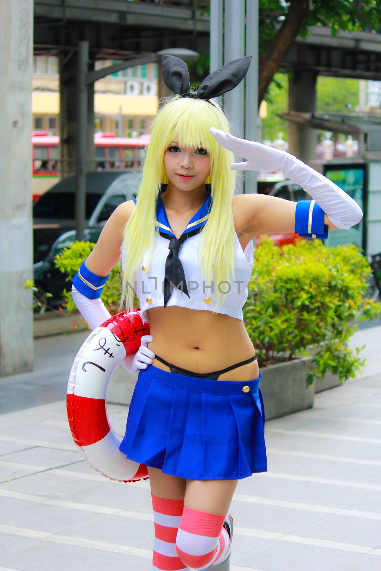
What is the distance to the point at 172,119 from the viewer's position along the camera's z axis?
2.90 m

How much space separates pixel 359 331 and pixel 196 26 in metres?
8.12

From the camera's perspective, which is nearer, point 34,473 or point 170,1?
point 34,473

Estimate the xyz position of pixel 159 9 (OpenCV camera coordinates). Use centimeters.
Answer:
(-61, -533, 1571)

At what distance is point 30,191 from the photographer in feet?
26.1

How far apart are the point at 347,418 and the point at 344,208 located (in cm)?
406

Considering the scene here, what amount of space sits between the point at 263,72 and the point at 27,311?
17.1ft

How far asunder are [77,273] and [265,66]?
333 inches

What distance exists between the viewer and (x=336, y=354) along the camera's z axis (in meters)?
6.39

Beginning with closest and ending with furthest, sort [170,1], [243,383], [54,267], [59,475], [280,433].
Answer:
[243,383] → [59,475] → [280,433] → [54,267] → [170,1]

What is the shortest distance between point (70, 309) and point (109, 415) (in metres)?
0.92

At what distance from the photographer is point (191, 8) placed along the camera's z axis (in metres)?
16.1

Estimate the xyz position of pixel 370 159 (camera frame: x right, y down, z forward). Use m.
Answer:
(2.92, -2.04, 13.18)

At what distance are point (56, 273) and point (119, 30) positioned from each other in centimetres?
820

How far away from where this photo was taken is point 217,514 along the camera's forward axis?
9.20 ft

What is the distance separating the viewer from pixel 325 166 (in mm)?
12469

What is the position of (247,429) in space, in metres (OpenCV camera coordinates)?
(0.21, 0.52, 2.95)

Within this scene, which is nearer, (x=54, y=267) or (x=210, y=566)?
(x=210, y=566)

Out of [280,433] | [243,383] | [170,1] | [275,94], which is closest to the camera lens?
[243,383]

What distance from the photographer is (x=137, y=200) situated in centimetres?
305

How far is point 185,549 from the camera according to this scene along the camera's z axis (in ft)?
9.08

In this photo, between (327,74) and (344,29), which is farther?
(327,74)

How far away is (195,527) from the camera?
108 inches
